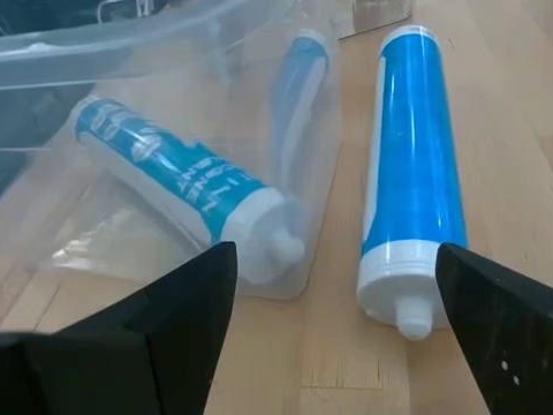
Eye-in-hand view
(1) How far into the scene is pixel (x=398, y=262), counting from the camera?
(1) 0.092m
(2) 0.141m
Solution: (2)
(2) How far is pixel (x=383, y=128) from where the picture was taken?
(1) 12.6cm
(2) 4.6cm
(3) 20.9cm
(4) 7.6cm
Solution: (3)
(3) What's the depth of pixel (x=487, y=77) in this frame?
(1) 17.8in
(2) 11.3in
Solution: (2)
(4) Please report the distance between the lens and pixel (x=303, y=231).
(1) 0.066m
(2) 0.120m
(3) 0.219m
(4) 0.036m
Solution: (3)
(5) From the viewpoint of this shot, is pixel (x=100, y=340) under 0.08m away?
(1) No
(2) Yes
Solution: (2)
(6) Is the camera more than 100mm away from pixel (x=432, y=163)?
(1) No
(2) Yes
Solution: (2)
